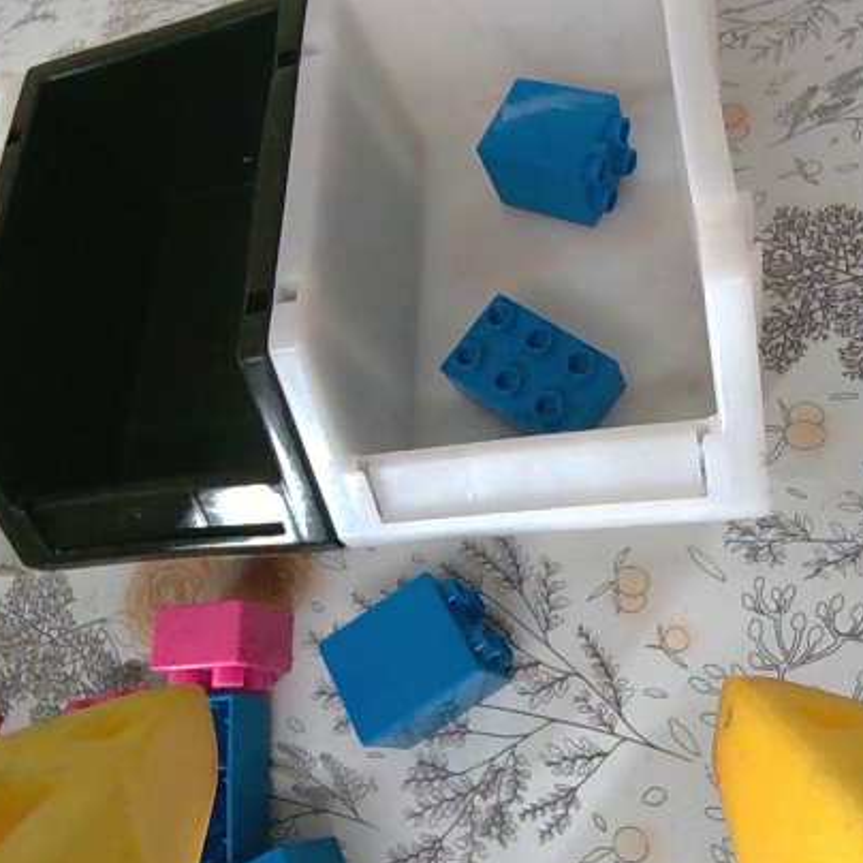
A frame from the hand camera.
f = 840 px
Taking x to grow rightward, would the offset dx = x_object - x_centre for the pink brick at (x=231, y=644) be positive or negative? Answer in JSON.

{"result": "negative"}

Viewed upside down, would the blue lego at (x=417, y=658) look higher in the photo than the blue brick at (x=522, y=366)? Answer in JSON.

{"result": "yes"}

Plotting raw top-origin pixel (x, y) centers on a standard y-up chart, which point sits nearer the chart's top, the pink brick at (x=231, y=644) or the blue brick at (x=522, y=366)? Answer in JSON.

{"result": "the pink brick"}

Were this image turned on its side counterclockwise, would the pink brick at (x=231, y=644) be shown below or above the blue brick at (x=522, y=366)? Answer in JSON.

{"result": "below"}

